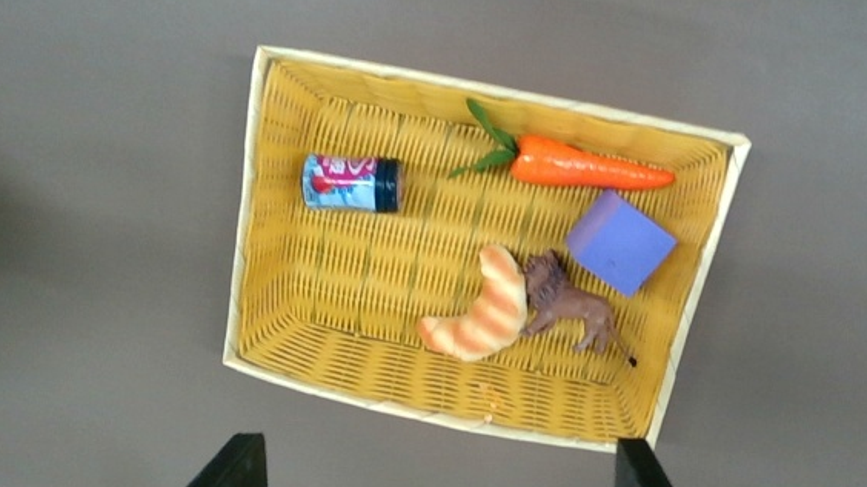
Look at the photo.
1. Looking at the yellow basket, how wide is it? Tell me briefly.
Looks like 15.1 in.
2. depth from camera for the yellow basket
Answer in a sentence.
Its depth is about 22.2 in.
